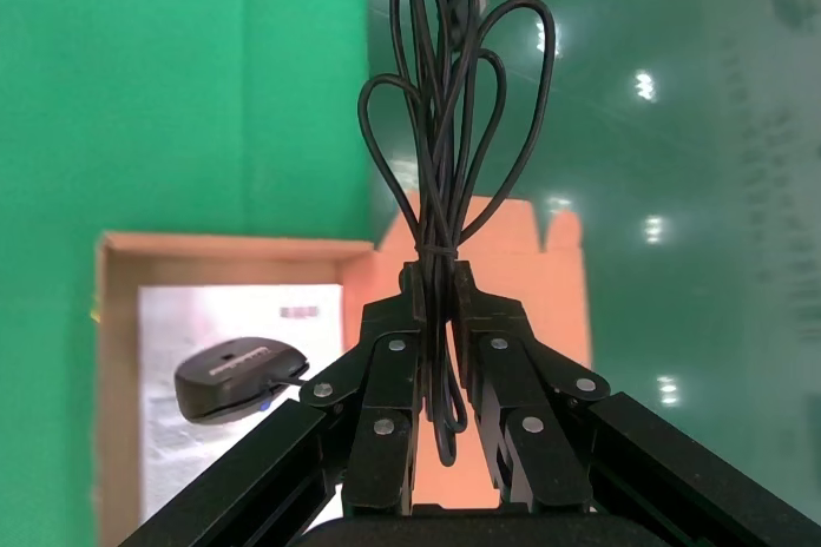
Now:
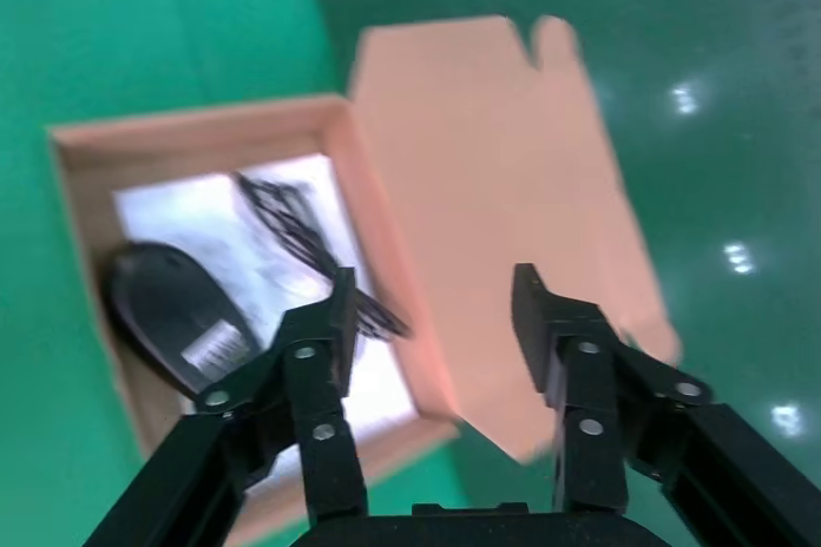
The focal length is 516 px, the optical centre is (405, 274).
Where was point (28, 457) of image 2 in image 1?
out of view
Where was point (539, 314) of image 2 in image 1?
on the gripper
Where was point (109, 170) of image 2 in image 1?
[138, 271]
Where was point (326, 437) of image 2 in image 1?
on the gripper
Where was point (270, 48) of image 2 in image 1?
[318, 177]
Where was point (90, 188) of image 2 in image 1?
[115, 285]
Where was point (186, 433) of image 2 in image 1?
on the gripper
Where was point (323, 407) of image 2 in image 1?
on the gripper
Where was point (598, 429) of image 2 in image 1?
on the gripper
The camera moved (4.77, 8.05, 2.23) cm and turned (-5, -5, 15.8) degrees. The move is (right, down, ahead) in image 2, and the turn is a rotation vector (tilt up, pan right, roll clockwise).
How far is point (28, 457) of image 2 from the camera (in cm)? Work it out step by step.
In image 1: out of view, so can't triangulate
Depth ≈ 28.9 cm
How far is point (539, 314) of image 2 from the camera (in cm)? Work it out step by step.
In image 1: it moves with the camera, so can't triangulate
Depth ≈ 13.4 cm
